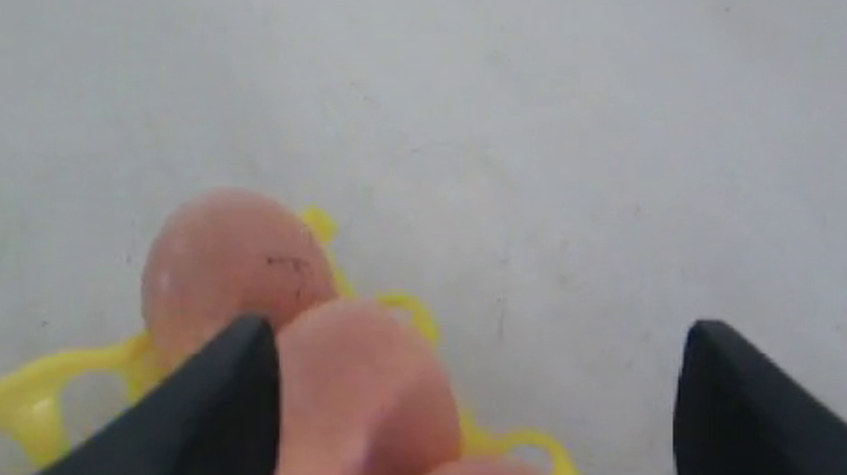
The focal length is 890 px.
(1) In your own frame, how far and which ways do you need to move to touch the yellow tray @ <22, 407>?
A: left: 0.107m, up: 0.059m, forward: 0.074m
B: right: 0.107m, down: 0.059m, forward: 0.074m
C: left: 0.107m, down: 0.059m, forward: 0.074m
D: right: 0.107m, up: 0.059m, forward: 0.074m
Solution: C
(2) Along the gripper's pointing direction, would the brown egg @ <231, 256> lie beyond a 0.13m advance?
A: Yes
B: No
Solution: B
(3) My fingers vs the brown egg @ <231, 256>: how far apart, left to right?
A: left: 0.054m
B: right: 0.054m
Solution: A
